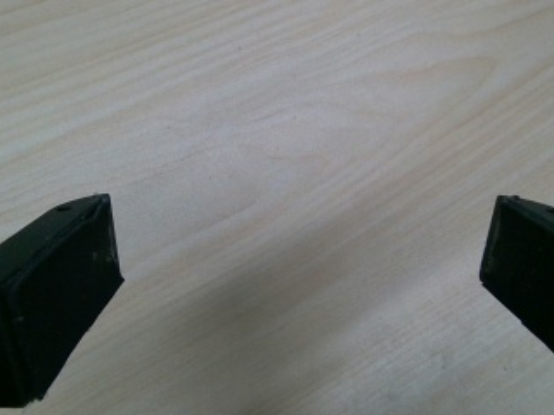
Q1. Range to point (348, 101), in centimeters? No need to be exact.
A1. 16 cm

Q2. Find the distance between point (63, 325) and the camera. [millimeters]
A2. 71 mm

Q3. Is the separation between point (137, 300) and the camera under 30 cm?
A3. yes

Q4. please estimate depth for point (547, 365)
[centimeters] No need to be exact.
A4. 14 cm

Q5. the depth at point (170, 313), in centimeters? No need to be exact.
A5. 14 cm

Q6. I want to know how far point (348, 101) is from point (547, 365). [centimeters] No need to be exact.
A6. 13 cm

